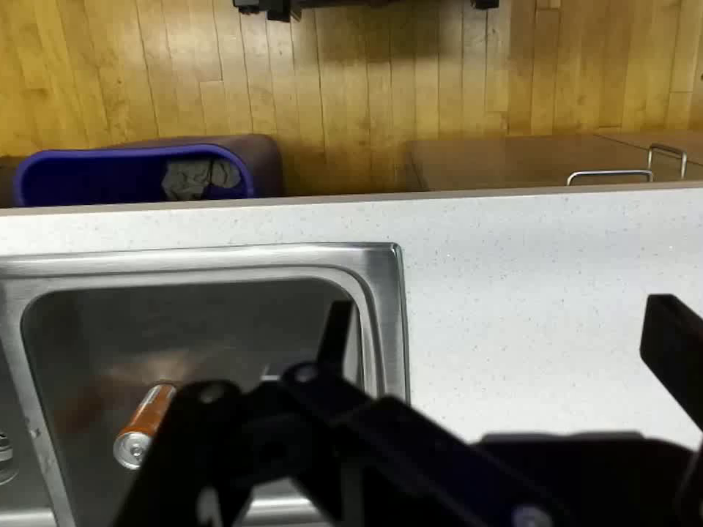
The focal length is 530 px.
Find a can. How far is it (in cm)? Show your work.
Pixel: (135, 436)
Edge pixels: (122, 465), (160, 383)
Span in the image = sqrt((160 - 122)^2 + (465 - 383)^2) = 90 px
Real span: about 10.9 cm
Depth = focal length * real span / span in the image = 530 * 10.9 / 90 = 64.2 cm
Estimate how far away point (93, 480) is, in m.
0.682
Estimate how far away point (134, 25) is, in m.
1.252
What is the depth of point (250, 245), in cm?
53.6
